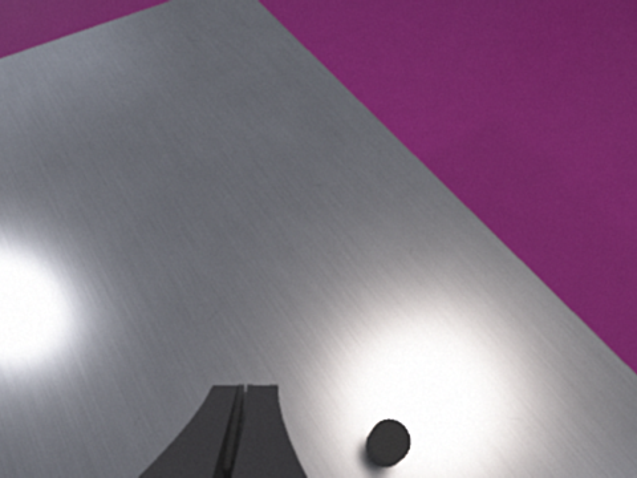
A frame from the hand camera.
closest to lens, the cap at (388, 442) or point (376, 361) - the cap at (388, 442)
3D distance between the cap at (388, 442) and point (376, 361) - 6.7 cm
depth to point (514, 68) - 158.1 cm
